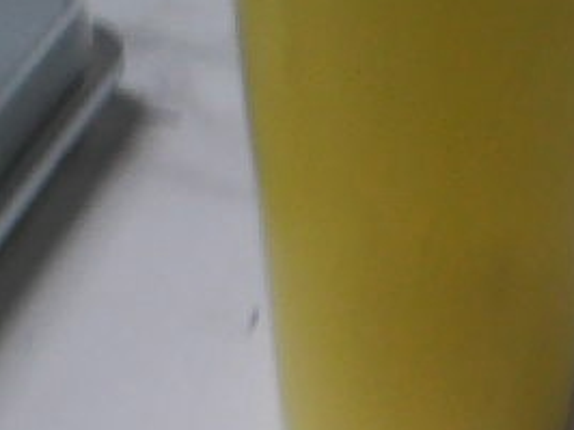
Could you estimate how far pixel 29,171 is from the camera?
26.2 centimetres.
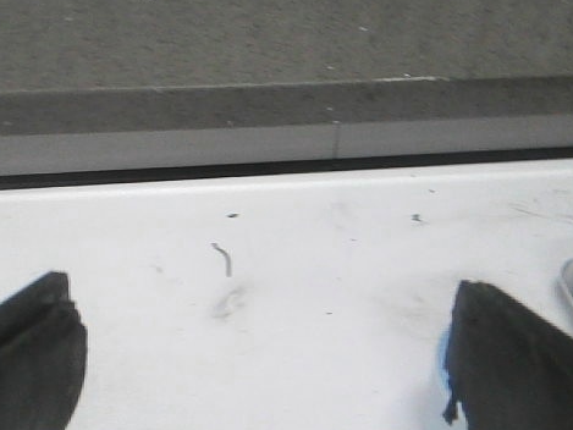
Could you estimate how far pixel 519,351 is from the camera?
9.0 centimetres.
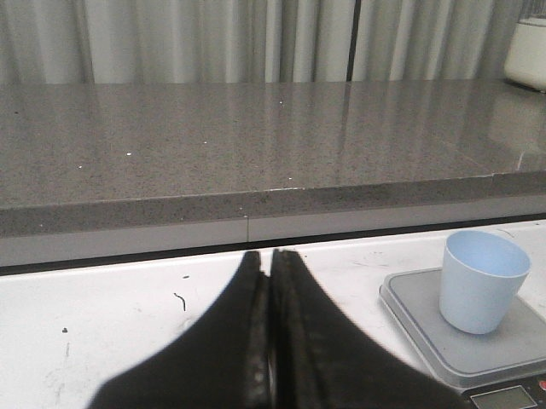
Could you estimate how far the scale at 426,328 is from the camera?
42.4 centimetres.
